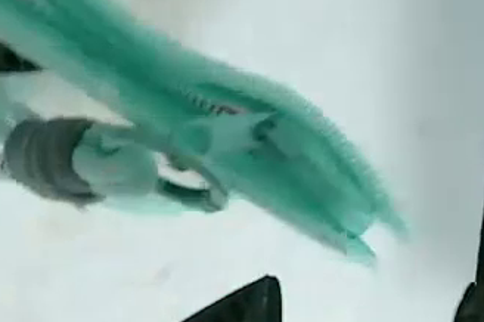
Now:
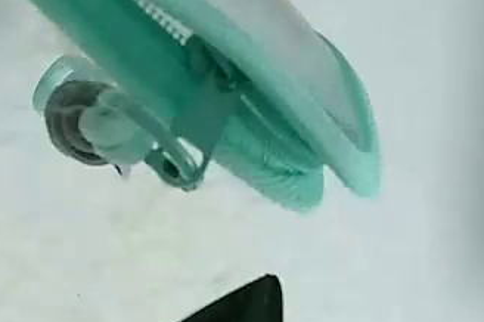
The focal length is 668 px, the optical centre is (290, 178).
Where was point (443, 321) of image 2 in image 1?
[390, 298]
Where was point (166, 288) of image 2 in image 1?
[105, 286]
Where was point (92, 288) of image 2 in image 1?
[29, 291]
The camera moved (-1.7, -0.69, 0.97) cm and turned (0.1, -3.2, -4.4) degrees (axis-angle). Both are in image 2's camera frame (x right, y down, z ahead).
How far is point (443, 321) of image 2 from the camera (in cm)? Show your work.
In image 1: (390, 298)
Lens distortion: small
Corrected for the turn = (390, 298) rotated by (-0.1, 3.2, 4.4) degrees = (419, 309)
Disparity in x = 419 − 443 = -24 px
Pixels from centre = 419 − 290 = 129 px
Depth = (focal length × move right − pixels from centre × move ahead) ÷ disparity = (668 × (-1.7) − 129 × 0.97) ÷ (-24) = (-1135.6 − 125.13) ÷ (-24) = -1260.73 ÷ (-24) = 52.5 cm
